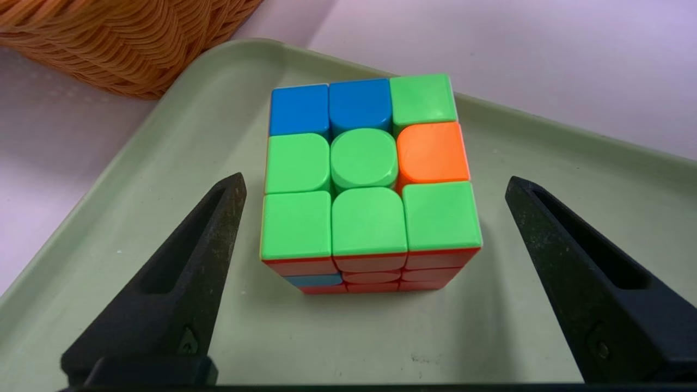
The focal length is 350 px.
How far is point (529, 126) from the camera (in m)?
0.155
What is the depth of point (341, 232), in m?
0.088
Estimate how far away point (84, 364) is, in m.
0.060
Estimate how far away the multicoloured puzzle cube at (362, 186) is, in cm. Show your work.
Actual size ~ 5.4 cm
Opposite edges: (265, 194), (469, 179)
Size in the image = sqrt((469 - 265)**2 + (194 - 179)**2) = 205 px
Distance from the camera = focal length * actual size / size in the image = 350 * 5.4 / 205 = 9.2 cm
